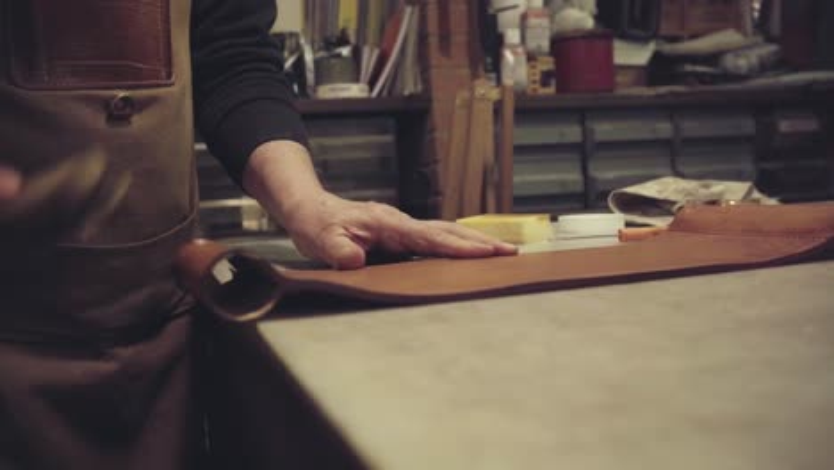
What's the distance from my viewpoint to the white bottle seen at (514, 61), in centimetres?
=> Somewhere near 221.6 cm.
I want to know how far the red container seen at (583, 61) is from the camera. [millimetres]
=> I'd say 2226 mm.
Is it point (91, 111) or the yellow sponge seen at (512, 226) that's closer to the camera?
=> It's point (91, 111).
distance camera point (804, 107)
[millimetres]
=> It's about 2343 mm away.
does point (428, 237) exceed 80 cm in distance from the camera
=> Yes.
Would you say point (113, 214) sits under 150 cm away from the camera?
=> Yes.
